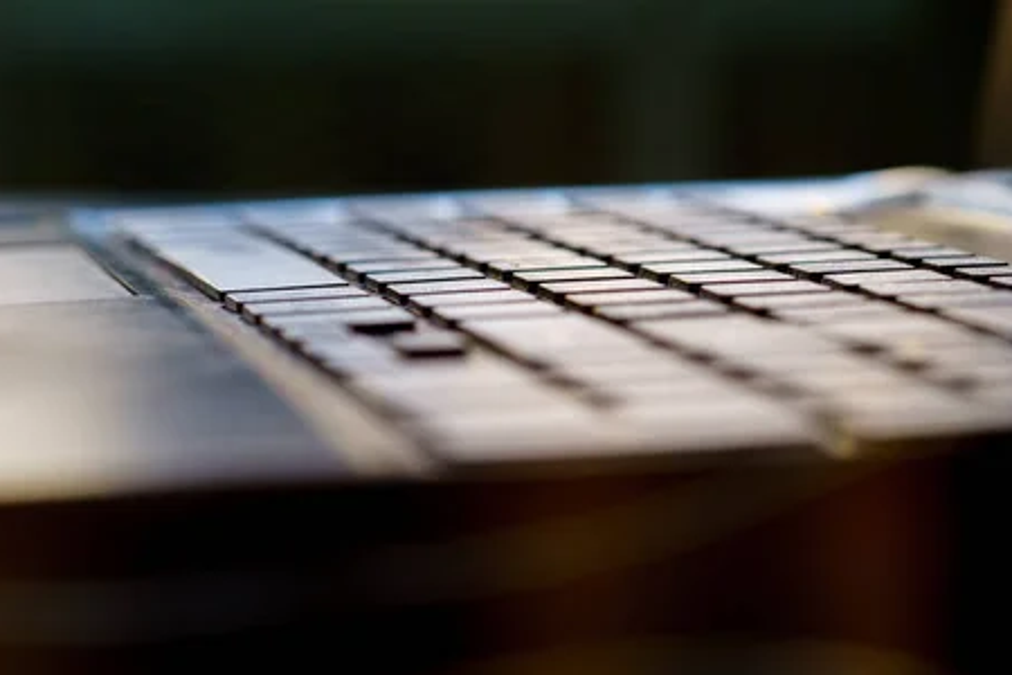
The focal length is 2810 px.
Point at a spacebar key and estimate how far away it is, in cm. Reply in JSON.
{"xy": [246, 268], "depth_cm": 43.5}
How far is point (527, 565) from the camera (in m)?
0.298
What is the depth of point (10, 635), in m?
0.288
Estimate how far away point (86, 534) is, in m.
0.289
